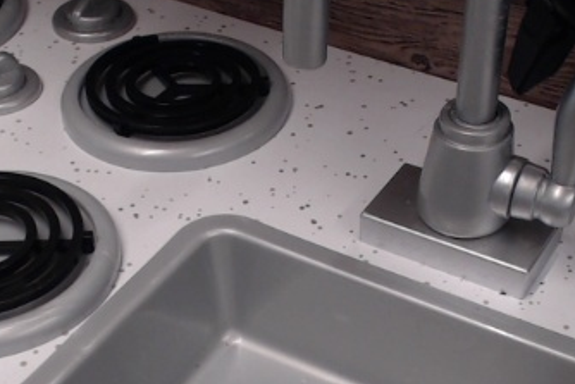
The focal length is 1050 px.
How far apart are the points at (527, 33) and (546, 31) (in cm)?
1.1
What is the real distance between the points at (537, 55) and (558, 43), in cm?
1.4
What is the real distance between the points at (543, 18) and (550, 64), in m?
0.045
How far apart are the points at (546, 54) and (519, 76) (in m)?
0.015
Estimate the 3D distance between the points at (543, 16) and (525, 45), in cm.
1.9
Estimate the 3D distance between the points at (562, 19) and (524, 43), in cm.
2.1
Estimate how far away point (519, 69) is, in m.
0.467
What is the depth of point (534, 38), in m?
0.448
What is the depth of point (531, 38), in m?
0.449
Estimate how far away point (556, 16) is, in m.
0.433
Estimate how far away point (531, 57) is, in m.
0.456
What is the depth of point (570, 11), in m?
0.437
